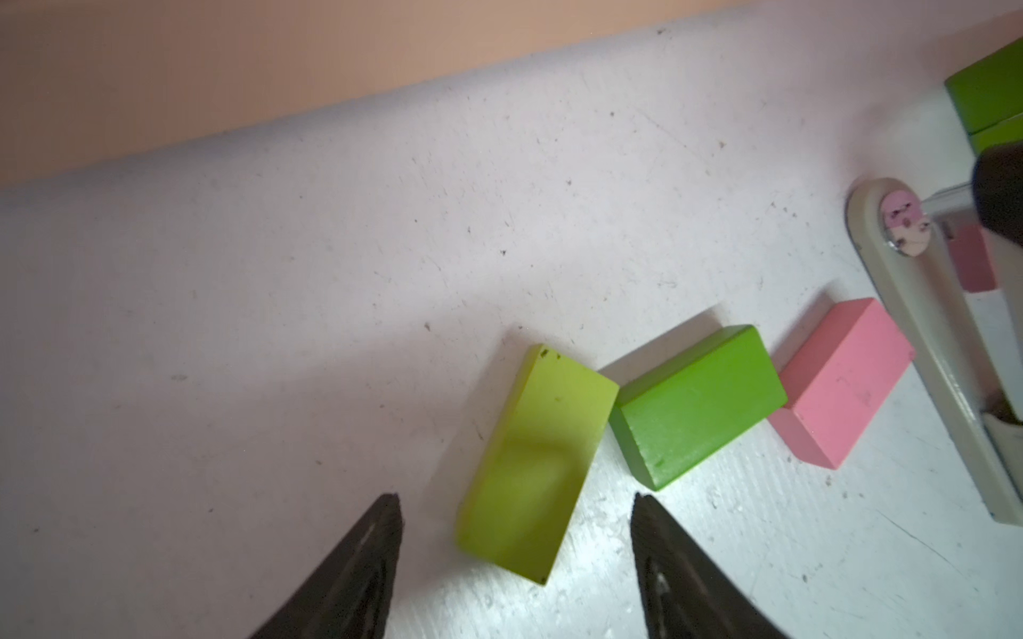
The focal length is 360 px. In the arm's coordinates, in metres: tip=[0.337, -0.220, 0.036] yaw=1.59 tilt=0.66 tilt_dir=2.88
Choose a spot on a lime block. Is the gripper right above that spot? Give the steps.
Lime block: pixel (531, 459)
Where the gripper would land: (507, 505)
Gap right in the image ~ 0.007 m
Gap up in the image ~ 0.012 m
Image right, in the arm's axes = (cos(yaw), sin(yaw)) = (cos(1.59), sin(1.59)) = (-0.019, 1.000)
Image up, in the arm's axes = (-sin(yaw), cos(yaw)) = (-1.000, -0.019)
Move = gap right * image right + gap up * image up = 0.007 * (-0.019, 1.000) + 0.012 * (-1.000, -0.019) = (-0.012, 0.007) m
New position = tip + move = (0.337, -0.220) + (-0.012, 0.007) = (0.325, -0.213) m
Distance to move = sqrt((-0.012)**2 + 0.007**2) = 0.014 m
Lined up (within 0.02 m)? 0.014 < 0.02, so yes
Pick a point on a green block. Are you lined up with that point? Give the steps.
Green block: pixel (696, 403)
Where the gripper would land: (507, 505)
Gap right in the image ~ 0.064 m
Gap up in the image ~ 0.026 m
Image right, in the arm's axes = (cos(yaw), sin(yaw)) = (cos(1.59), sin(1.59)) = (-0.019, 1.000)
Image up, in the arm's axes = (-sin(yaw), cos(yaw)) = (-1.000, -0.019)
Move = gap right * image right + gap up * image up = 0.064 * (-0.019, 1.000) + 0.026 * (-1.000, -0.019) = (-0.027, 0.064) m
New position = tip + move = (0.337, -0.220) + (-0.027, 0.064) = (0.310, -0.156) m
Distance to move = sqrt((-0.027)**2 + 0.064**2) = 0.069 m
Lined up (within 0.02 m)? 0.069 >= 0.02, so no
